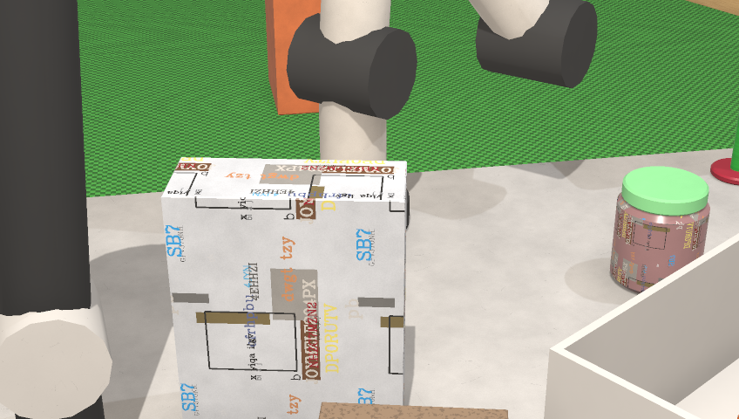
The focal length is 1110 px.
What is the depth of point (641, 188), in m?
0.95
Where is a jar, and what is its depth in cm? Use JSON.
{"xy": [658, 225], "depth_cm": 93.5}
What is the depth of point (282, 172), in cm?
74.4
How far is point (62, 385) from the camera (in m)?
0.64
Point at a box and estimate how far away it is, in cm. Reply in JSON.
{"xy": [286, 285], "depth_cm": 73.6}
